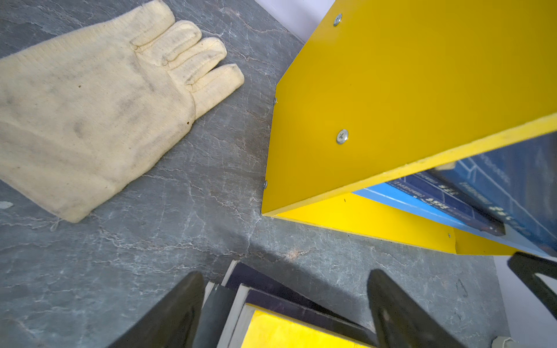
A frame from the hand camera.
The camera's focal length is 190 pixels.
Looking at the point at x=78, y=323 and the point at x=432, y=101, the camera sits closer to the point at x=432, y=101.
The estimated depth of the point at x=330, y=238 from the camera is two hundred ninety millimetres.
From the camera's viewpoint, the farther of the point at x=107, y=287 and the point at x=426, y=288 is the point at x=426, y=288.
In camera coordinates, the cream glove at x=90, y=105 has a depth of one hundred eighty-three millimetres.
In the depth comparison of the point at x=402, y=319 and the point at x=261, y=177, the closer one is the point at x=402, y=319.
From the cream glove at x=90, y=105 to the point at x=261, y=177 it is one hundred eighty-three millimetres.
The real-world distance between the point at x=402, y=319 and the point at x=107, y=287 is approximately two hundred eleven millimetres.
